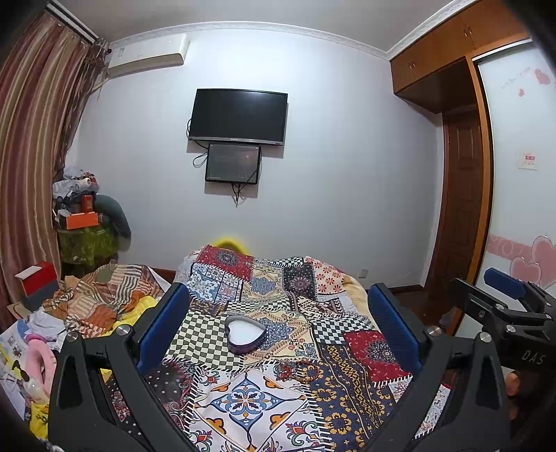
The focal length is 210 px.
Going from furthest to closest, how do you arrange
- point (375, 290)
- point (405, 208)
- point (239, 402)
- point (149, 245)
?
point (405, 208) > point (149, 245) > point (239, 402) > point (375, 290)

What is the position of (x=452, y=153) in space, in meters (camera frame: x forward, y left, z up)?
(1.573, -1.798, 0.735)

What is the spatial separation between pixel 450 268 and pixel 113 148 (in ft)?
10.986

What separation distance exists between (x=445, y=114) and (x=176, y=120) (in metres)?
2.683

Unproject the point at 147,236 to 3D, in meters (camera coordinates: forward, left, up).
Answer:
(1.567, 1.113, -0.104)

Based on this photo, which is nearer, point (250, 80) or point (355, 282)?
point (355, 282)

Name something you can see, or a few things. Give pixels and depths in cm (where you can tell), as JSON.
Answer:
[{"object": "TV", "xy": [237, 116], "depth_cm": 144.2}, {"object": "heart-shaped jewelry box", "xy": [244, 333], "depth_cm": 45.2}, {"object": "patchwork quilt", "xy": [263, 393], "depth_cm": 26.8}, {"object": "wardrobe", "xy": [514, 174]}, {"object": "cluttered stand", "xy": [86, 226]}]

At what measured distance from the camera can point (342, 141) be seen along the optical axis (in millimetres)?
1638

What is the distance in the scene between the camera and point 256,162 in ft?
4.980

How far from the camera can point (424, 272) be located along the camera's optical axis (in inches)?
77.73

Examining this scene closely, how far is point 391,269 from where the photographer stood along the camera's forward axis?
1.924 metres

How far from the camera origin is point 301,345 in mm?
421

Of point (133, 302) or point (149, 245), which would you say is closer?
point (133, 302)

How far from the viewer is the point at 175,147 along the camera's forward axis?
58.43 inches

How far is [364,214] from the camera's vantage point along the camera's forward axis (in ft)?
5.801

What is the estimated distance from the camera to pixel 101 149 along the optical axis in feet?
4.497

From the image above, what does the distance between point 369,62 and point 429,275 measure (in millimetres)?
2329

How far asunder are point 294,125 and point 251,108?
364 mm
